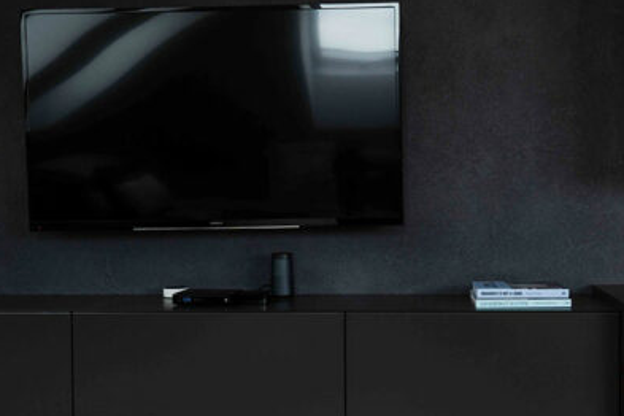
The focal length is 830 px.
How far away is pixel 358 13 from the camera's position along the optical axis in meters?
2.89

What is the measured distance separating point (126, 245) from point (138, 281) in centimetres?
14

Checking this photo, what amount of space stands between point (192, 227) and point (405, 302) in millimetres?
801

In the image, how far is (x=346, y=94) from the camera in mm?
2905

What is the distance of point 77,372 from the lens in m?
2.74

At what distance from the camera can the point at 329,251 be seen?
306 cm

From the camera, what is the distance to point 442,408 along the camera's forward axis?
260 cm

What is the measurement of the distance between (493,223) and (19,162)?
1.77m

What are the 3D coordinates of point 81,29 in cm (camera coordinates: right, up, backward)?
(-80, 63, -302)

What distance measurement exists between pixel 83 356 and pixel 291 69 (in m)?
1.18

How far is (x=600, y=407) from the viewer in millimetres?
2542

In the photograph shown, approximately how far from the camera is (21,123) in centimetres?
321

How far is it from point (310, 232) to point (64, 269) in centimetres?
93

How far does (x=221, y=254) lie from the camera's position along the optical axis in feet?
10.2

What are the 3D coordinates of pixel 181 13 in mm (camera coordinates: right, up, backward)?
(-450, 682, -2968)

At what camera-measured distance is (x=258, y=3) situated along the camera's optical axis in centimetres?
308

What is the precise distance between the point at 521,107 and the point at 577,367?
3.17 ft

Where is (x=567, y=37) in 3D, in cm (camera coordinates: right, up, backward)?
(93, 62, -294)
